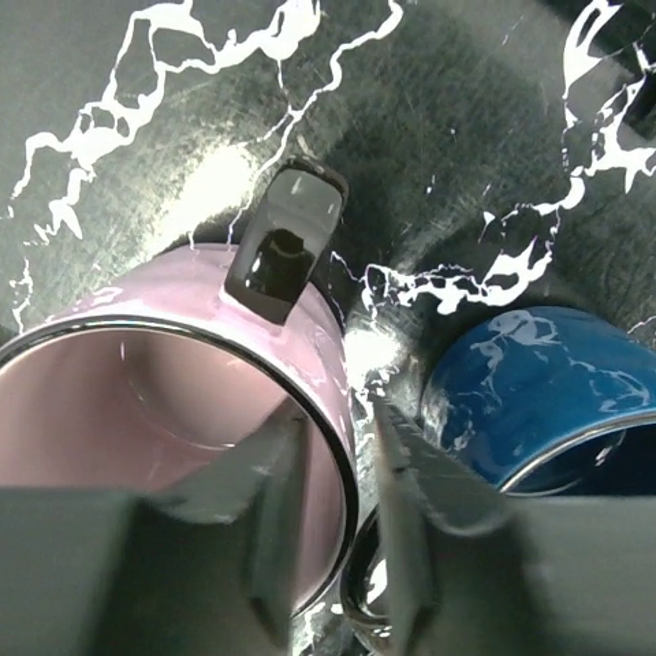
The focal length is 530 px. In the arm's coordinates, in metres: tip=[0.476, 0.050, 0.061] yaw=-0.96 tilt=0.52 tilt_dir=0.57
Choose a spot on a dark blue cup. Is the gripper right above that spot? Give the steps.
Dark blue cup: at (545, 399)
Spot straight below the gripper: (342, 402)
Error right in the image ≈ 0.049 m
Error up in the image ≈ 0.009 m
Image right, in the arm's axes = (cos(yaw), sin(yaw)) = (cos(-0.96), sin(-0.96)) = (0.574, -0.819)
Image up, in the arm's axes = (-sin(yaw), cos(yaw)) = (0.819, 0.574)
Move = error right · image right + error up · image up = 0.049 · (0.574, -0.819) + 0.009 · (0.819, 0.574) = (0.035, -0.035) m
New position = tip + move = (0.476, 0.050) + (0.035, -0.035) = (0.511, 0.015) m
Distance to move = √(0.035² + (-0.035)²) = 0.049 m
Lined up (within 0.02 m)? 0.049 ≥ 0.02, so no
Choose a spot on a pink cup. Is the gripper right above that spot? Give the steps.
Pink cup: at (142, 381)
Spot straight below the gripper: (342, 402)
Error right in the image ≈ -0.070 m
Error up in the image ≈ -0.012 m, after correcting for the viewing angle (in raw pixels, the point is above the landing spot)
Image right, in the arm's axes = (cos(yaw), sin(yaw)) = (cos(-0.96), sin(-0.96)) = (0.574, -0.819)
Image up, in the arm's axes = (-sin(yaw), cos(yaw)) = (0.819, 0.574)
Move = error right · image right + error up · image up = -0.070 · (0.574, -0.819) + (-0.012) · (0.819, 0.574) = (-0.050, 0.050) m
New position = tip + move = (0.476, 0.050) + (-0.050, 0.050) = (0.426, 0.100) m
Distance to move = √((-0.050)² + 0.050²) = 0.071 m
Lined up (within 0.02 m)? 0.071 ≥ 0.02, so no
